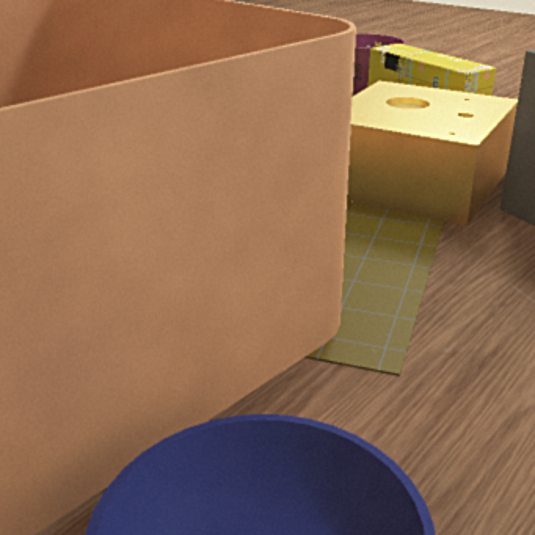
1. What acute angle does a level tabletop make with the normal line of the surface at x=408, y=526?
29 degrees.
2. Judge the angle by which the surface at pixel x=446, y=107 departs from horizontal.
0 degrees.
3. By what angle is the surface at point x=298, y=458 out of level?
53 degrees.
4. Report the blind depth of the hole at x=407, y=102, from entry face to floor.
0.004 meters.
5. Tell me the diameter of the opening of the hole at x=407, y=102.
0.029 meters.
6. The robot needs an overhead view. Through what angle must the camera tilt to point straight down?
61 degrees.
